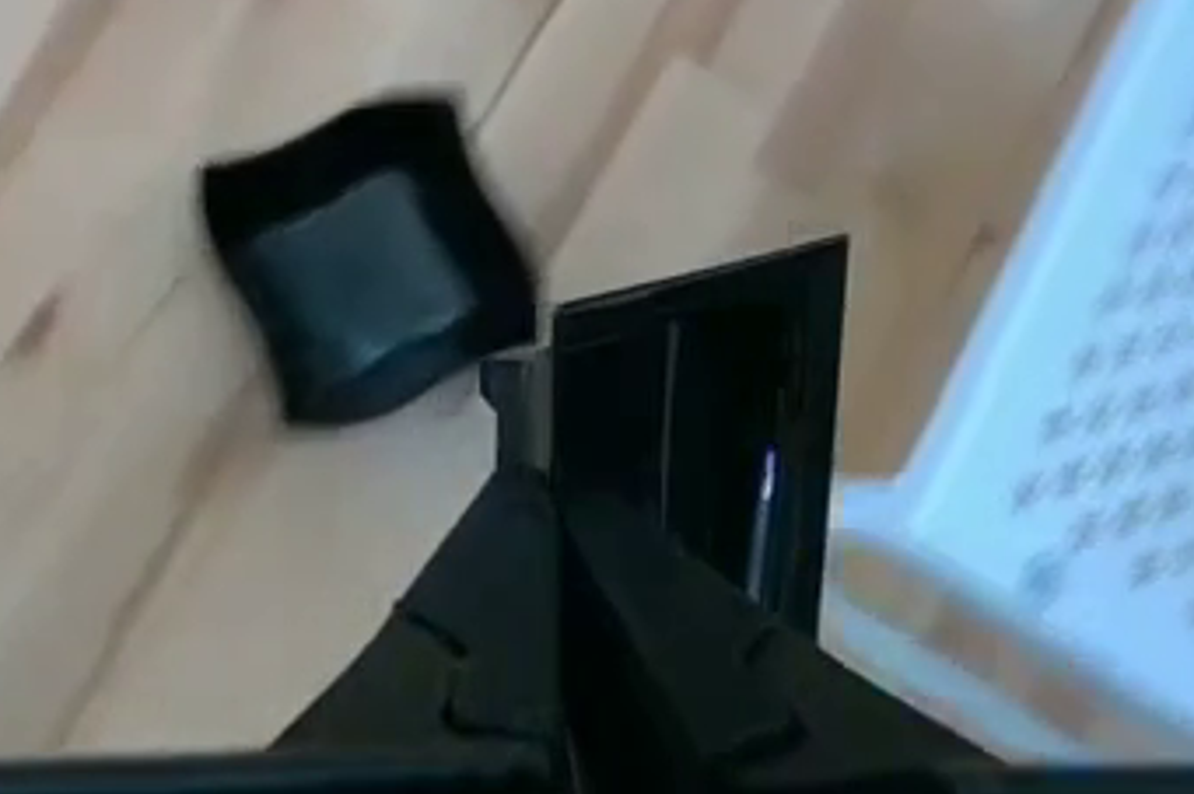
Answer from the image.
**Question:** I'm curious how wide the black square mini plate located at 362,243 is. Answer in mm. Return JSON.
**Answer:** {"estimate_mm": 79}

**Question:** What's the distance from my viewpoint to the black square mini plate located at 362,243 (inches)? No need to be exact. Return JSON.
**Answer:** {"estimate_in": 14}

